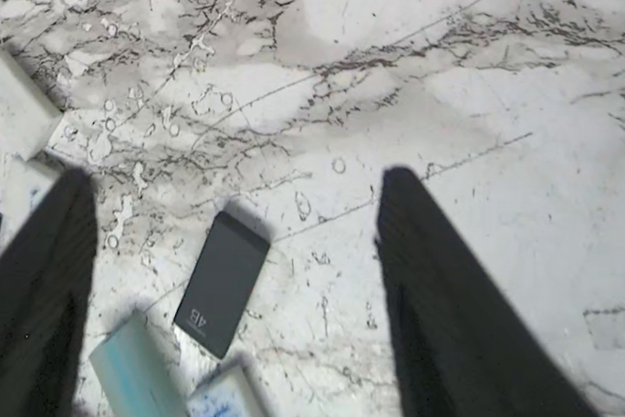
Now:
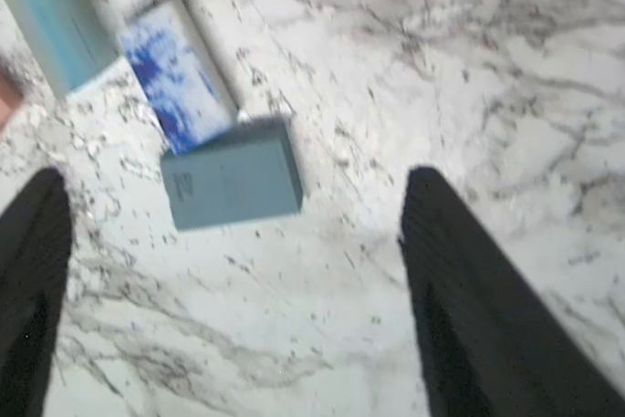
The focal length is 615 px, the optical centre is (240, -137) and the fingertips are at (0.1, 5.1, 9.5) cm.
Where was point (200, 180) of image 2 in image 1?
out of view
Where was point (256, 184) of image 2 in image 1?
out of view
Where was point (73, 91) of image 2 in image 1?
out of view
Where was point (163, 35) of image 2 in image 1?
[228, 408]
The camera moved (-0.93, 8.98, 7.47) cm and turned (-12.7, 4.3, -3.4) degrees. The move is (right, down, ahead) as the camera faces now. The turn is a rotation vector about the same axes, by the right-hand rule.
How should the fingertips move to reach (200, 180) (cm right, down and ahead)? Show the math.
Match in image 1: out of view, so can't triangulate
Depth by eye ≈ 21.1 cm
Right of the camera ≈ -1.3 cm
Down from the camera ≈ 10.2 cm
From the fingertips = (right, down, depth) − fingertips = (-1.3, 10.2, 21.1) − (0.1, 5.1, 9.5) = (-1.4, 5.1, 11.6) cm
Is that point where the fingertips would close? no
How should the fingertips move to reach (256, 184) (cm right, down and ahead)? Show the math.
Match in image 1: out of view, so can't triangulate
Depth by eye ≈ 20.6 cm
Right of the camera ≈ 0.6 cm
Down from the camera ≈ 10.1 cm
From the fingertips = (right, down, depth) − fingertips = (0.6, 10.1, 20.6) − (0.1, 5.1, 9.5) = (0.5, 5.0, 11.1) cm
Is that point where the fingertips would close? no
